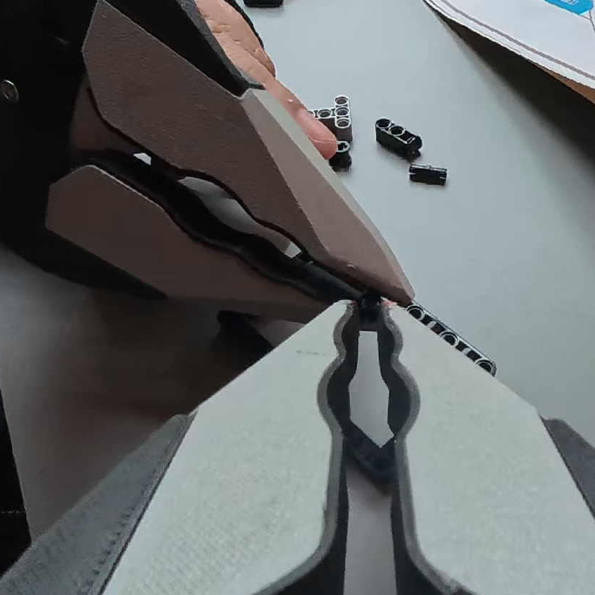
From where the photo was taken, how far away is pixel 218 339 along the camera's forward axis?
0.22 metres

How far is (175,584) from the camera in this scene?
6.8cm

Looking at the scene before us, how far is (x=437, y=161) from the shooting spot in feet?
0.85

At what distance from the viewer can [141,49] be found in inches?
5.97

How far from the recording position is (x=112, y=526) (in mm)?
77

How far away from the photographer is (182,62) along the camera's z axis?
0.15 metres

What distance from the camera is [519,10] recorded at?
304mm
